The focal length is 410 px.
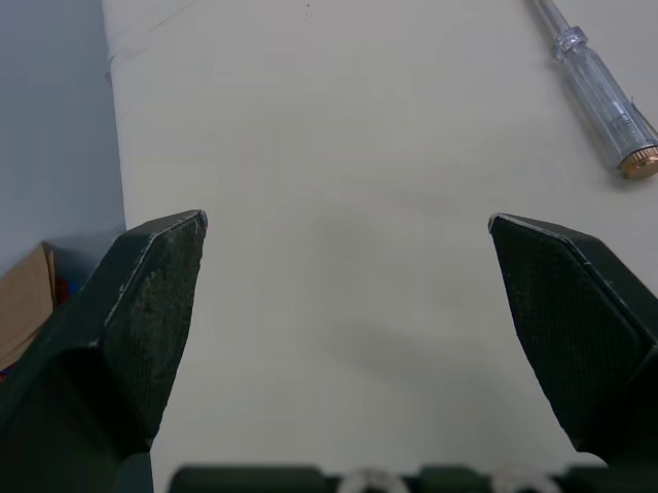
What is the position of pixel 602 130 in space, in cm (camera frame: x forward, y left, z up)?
(14.2, -9.7, 4.2)

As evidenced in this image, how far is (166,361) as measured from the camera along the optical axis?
7.3 centimetres

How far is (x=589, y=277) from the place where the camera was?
6.5 centimetres

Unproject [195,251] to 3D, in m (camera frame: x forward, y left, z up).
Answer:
(0.092, 0.031, -0.001)

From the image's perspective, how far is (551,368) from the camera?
0.075m

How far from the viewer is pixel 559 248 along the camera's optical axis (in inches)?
2.82

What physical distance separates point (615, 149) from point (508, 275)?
0.082 metres

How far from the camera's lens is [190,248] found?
0.088m

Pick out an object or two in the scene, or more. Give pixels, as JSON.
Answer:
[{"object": "clear-handled screwdriver", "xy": [601, 86]}]

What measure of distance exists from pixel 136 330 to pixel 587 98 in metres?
0.170

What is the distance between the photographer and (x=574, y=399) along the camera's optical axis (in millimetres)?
69

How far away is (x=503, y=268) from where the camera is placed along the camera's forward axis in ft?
0.315

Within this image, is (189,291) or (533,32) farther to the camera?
(533,32)

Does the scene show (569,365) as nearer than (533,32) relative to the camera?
Yes

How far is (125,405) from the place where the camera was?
6.0 cm

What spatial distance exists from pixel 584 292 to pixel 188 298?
7.4cm

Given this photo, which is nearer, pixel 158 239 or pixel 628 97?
pixel 158 239
